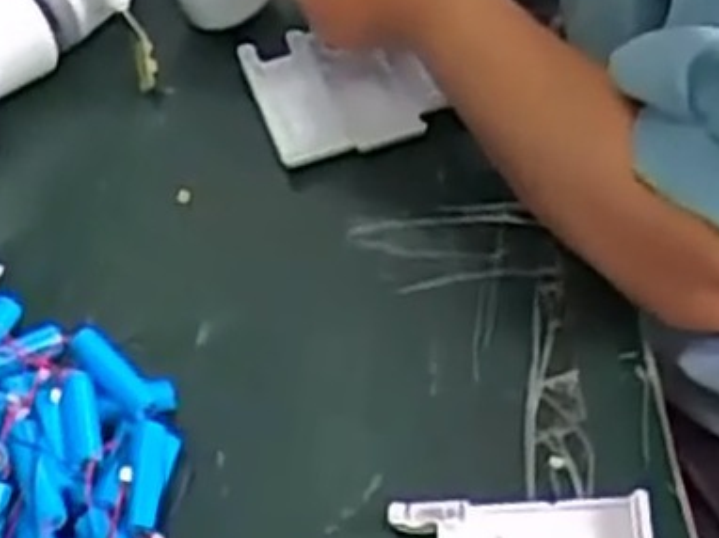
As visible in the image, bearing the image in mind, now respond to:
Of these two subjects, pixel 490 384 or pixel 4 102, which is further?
pixel 4 102

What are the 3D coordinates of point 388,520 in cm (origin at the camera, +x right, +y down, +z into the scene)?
(1.2, 10.4, 55.2)

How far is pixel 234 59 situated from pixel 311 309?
199 mm

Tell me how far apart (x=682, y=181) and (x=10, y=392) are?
1.002ft

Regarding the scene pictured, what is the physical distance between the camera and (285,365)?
2.073 feet

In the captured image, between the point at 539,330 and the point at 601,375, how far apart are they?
3.8 cm

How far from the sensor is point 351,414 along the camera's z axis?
0.599 meters

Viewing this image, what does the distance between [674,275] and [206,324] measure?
230mm

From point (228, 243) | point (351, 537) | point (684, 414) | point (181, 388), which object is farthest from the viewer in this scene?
point (684, 414)

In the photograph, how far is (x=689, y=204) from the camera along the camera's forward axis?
539 mm

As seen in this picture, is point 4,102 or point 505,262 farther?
point 4,102

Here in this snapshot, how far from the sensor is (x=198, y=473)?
0.594m

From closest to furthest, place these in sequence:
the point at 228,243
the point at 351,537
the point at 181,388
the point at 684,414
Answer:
the point at 351,537
the point at 181,388
the point at 228,243
the point at 684,414

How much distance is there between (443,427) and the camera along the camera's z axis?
1.925 feet

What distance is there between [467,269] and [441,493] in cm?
13.4

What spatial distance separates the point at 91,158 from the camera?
0.753 metres

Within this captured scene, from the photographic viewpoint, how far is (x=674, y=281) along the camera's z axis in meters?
0.566

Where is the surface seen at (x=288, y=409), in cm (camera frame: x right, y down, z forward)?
(-3.2, 6.4, 60.8)

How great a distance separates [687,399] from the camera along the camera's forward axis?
2.478ft

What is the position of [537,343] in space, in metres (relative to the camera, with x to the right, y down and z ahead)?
(0.083, 0.035, 0.613)

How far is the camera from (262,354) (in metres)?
0.641

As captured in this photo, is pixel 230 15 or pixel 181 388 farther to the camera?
pixel 230 15

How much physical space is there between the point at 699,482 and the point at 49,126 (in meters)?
0.424
